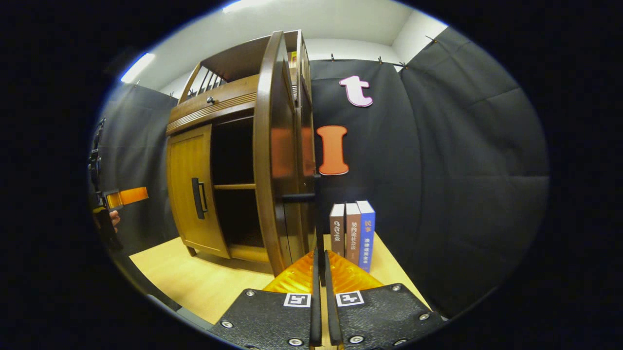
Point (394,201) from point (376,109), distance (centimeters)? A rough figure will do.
Around 67 cm.
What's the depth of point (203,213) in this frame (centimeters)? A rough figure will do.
Around 40 cm.
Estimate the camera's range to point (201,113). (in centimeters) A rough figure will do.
Around 39 cm.
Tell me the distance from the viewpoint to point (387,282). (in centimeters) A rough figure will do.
Around 35 cm.
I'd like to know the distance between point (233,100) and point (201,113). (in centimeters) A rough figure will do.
Around 14 cm.
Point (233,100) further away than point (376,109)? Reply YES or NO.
NO.
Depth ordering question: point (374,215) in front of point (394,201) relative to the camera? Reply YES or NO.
YES.
